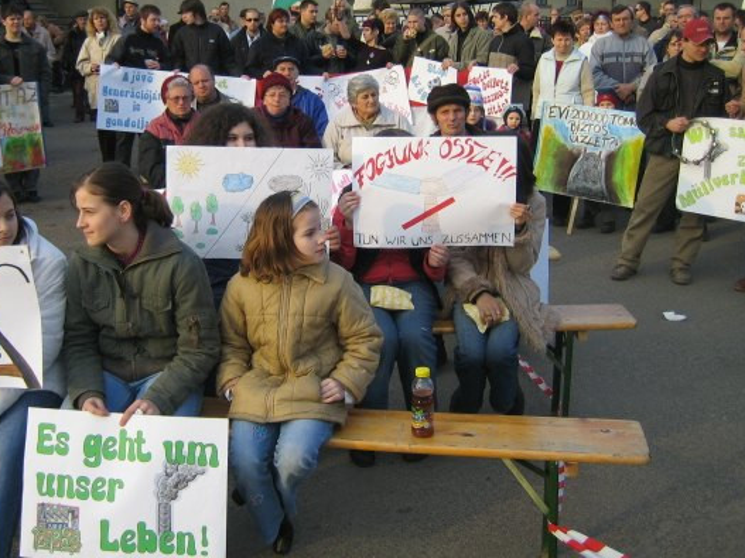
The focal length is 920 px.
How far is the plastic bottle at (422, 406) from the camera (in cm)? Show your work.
Endpoints: (423, 365), (421, 438)
Actual size ≈ 27.7 cm
Size in the image = √((423 − 421)² + (438 − 365)²) = 73 px
Distance = focal length × actual size ÷ size in the image = 920 × 27.7 ÷ 73 = 349.1 cm
